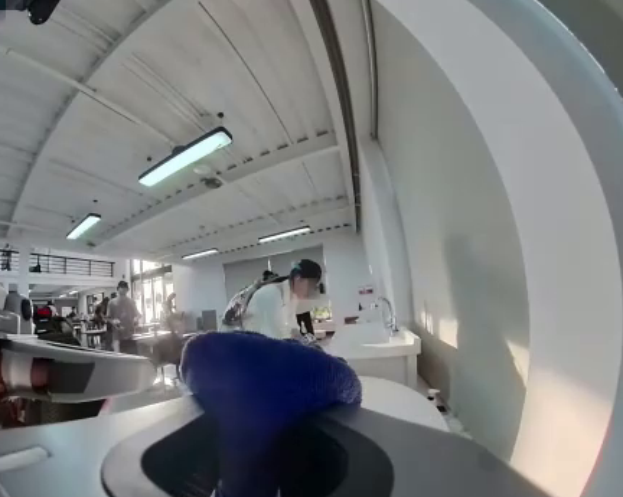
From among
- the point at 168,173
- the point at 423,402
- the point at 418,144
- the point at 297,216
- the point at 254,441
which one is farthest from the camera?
the point at 297,216

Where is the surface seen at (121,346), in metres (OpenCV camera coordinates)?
(-2.681, 1.358, 2.145)

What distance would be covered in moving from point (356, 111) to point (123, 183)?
289.3cm

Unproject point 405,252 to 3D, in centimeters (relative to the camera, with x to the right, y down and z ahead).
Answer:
(81.6, 2.3, 189.6)

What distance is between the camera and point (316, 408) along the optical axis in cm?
7.1

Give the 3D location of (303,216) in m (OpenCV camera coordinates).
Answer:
(-0.145, -0.618, 4.291)

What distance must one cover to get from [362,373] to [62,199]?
4.08 m

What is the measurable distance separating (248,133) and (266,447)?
262.7 centimetres

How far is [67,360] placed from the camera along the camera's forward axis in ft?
0.20

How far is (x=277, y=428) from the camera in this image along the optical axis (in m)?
0.07

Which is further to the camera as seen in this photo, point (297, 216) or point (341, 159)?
point (297, 216)

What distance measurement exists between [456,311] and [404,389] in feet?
1.46

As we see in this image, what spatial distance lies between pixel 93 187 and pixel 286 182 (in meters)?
2.79

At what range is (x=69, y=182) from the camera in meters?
1.69

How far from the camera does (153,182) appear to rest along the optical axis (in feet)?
6.43

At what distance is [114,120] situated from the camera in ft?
4.51

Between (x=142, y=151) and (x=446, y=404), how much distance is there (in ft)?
10.90

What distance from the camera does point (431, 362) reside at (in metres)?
1.26

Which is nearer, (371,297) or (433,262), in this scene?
(433,262)

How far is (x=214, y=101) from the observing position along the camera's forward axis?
169.8 cm

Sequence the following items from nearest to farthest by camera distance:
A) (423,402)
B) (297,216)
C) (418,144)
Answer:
(423,402)
(418,144)
(297,216)

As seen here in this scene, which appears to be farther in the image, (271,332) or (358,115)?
(358,115)

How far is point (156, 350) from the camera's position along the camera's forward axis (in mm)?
2372
